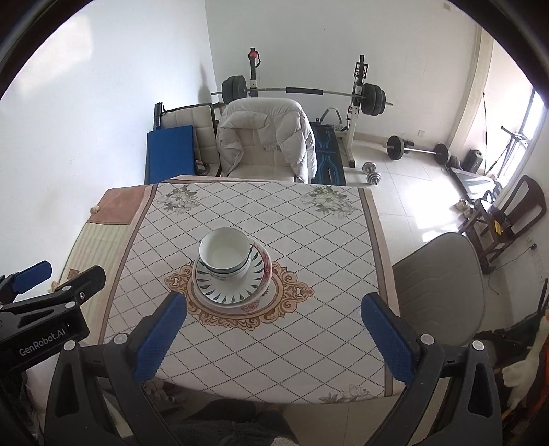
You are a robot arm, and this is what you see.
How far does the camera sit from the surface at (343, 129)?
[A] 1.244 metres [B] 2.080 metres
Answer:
B
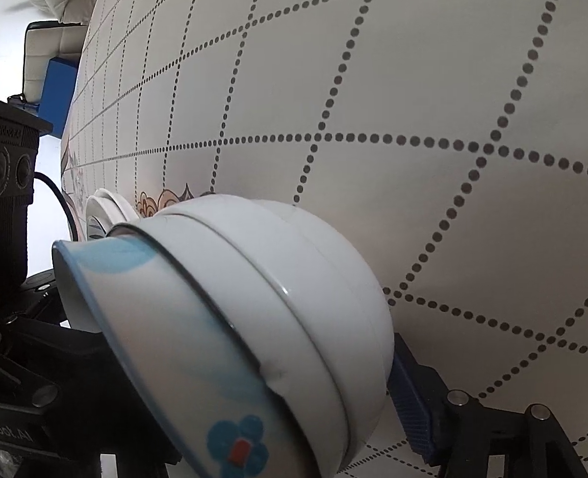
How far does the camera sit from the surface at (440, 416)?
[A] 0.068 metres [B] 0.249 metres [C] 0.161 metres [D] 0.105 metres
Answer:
A
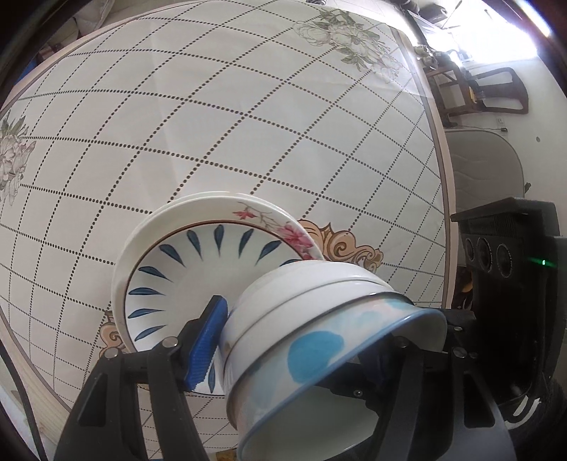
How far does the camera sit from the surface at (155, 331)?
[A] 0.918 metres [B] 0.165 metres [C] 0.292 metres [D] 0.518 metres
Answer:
B
